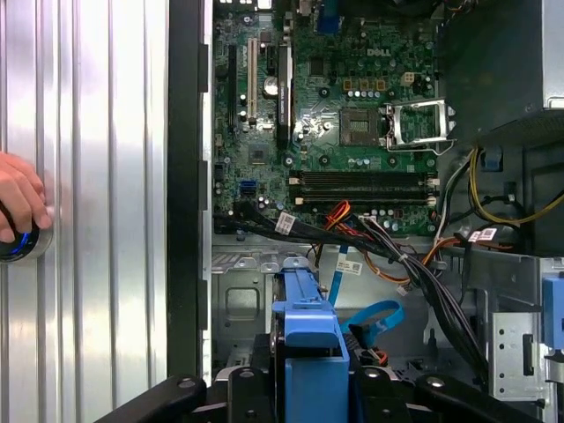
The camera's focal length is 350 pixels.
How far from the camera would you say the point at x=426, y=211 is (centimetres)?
Its depth is about 38.4 cm.
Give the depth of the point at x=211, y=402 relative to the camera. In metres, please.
Its depth is about 0.105 m.
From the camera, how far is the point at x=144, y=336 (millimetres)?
Its depth is about 387 mm.
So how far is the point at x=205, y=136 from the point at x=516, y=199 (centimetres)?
It comes to 36.4 cm.
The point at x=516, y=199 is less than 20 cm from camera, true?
no
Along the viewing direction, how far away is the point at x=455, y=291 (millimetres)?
Somewhere near 330 mm.
